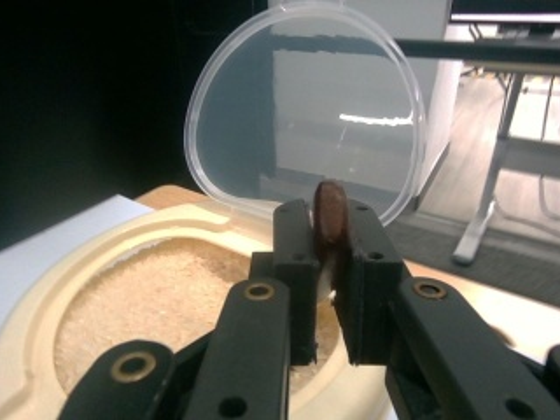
farther object (point (93, 151) | the brown spoon at (331, 210)):
point (93, 151)
point (49, 172) vs point (224, 105) farther:
point (49, 172)
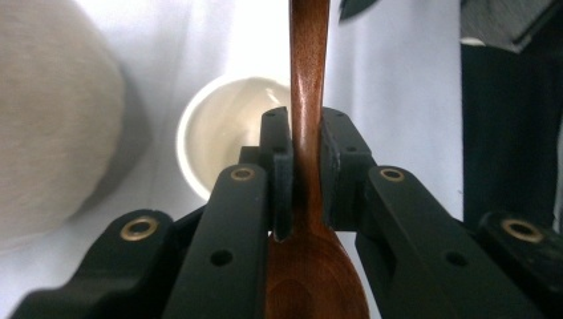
farther object (the wooden spoon at (306, 100) | point (77, 85)):
point (77, 85)
point (561, 133) vs point (446, 75) farther:
point (561, 133)
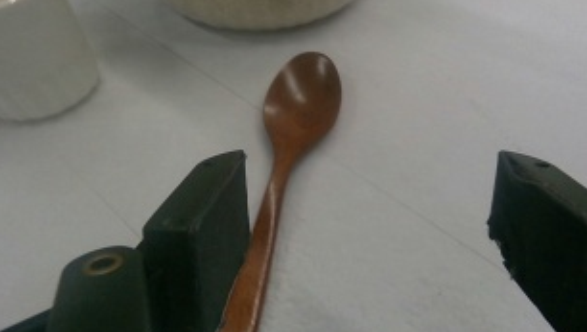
point (25, 261) vs point (440, 98) farther:
point (440, 98)
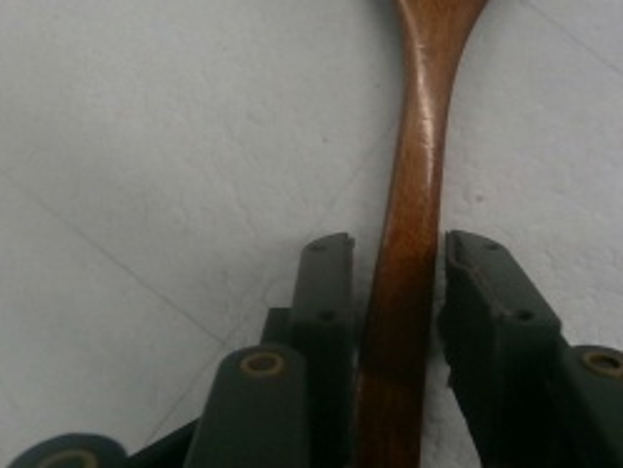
point (521, 331) vs the spoon at (411, 173) farther:
the spoon at (411, 173)
